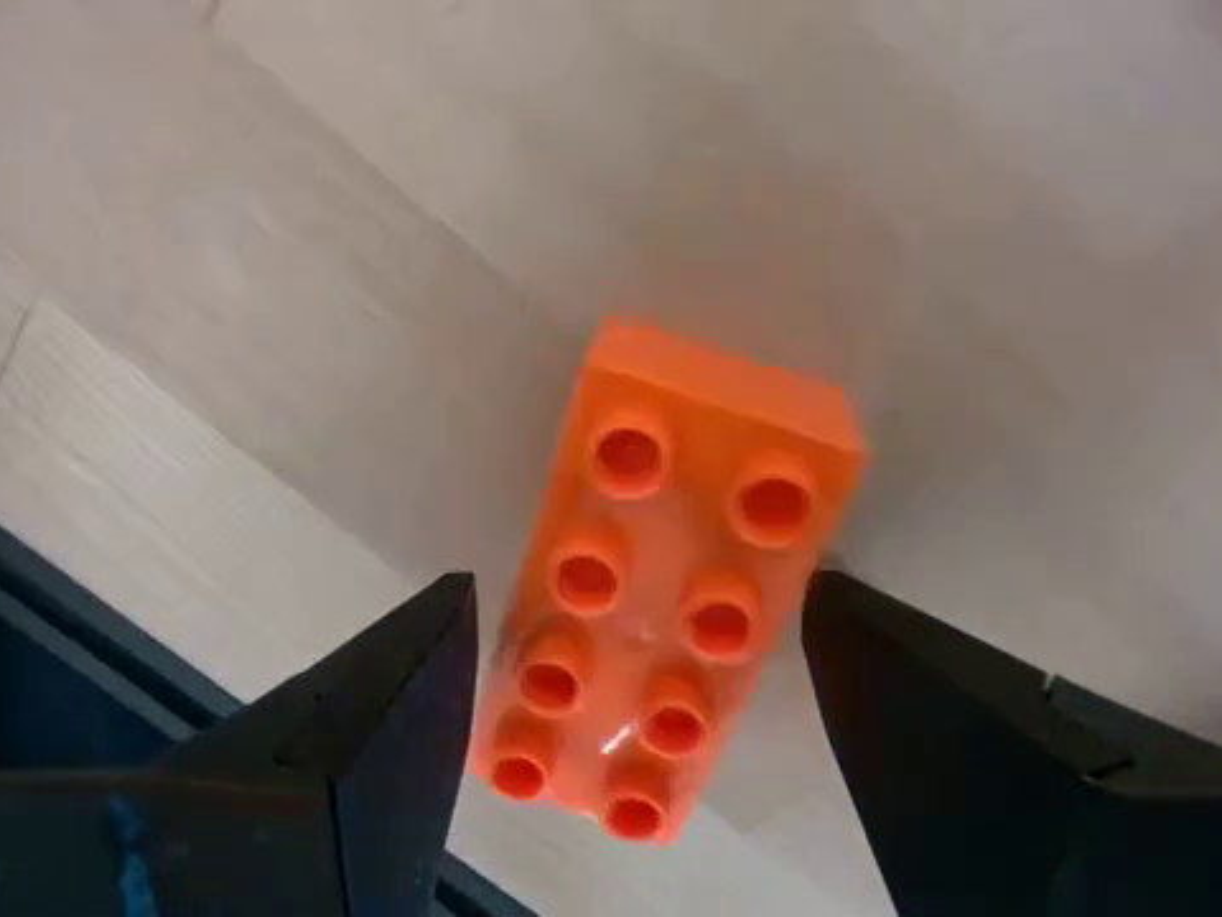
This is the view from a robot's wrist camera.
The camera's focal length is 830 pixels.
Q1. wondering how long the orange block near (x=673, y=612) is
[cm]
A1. I'd put the orange block near (x=673, y=612) at 6.9 centimeters.

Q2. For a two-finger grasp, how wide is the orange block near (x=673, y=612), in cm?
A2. It's about 3.2 centimeters across.

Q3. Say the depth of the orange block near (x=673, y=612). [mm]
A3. I'd estimate 103 millimeters.

